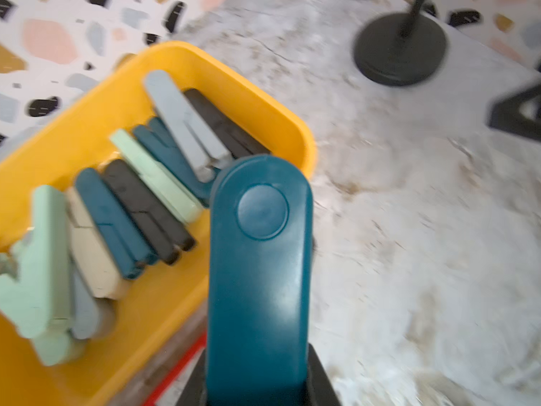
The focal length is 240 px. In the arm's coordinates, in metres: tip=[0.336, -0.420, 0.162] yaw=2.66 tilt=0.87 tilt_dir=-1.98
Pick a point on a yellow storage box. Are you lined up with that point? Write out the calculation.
Yellow storage box: pixel (249, 91)
Spot straight below the gripper: (248, 358)
Offset right in the image ~ -0.004 m
Offset up in the image ~ 0.217 m
Image right, in the arm's axes = (cos(yaw), sin(yaw)) = (cos(2.66), sin(2.66)) = (-0.886, 0.463)
Image up, in the arm's axes = (-sin(yaw), cos(yaw)) = (-0.463, -0.886)
Move = offset right * image right + offset up * image up = -0.004 * (-0.886, 0.463) + 0.217 * (-0.463, -0.886) = (-0.097, -0.194) m
New position = tip + move = (0.336, -0.420) + (-0.097, -0.194) = (0.239, -0.614) m
Distance to move = sqrt((-0.097)**2 + (-0.194)**2) = 0.217 m
Lined up (within 0.02 m)? 0.217 >= 0.02, so no
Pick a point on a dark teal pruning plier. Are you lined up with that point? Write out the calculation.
Dark teal pruning plier: pixel (259, 260)
Spot straight below the gripper: (248, 358)
Offset right in the image ~ 0.006 m
Offset up in the image ~ 0.027 m
Image right, in the arm's axes = (cos(yaw), sin(yaw)) = (cos(2.66), sin(2.66)) = (-0.886, 0.463)
Image up, in the arm's axes = (-sin(yaw), cos(yaw)) = (-0.463, -0.886)
Move = offset right * image right + offset up * image up = 0.006 * (-0.886, 0.463) + 0.027 * (-0.463, -0.886) = (-0.018, -0.021) m
New position = tip + move = (0.336, -0.420) + (-0.018, -0.021) = (0.318, -0.441) m
Distance to move = sqrt((-0.018)**2 + (-0.021)**2) = 0.028 m
Lined up (within 0.02 m)? 0.028 >= 0.02, so no
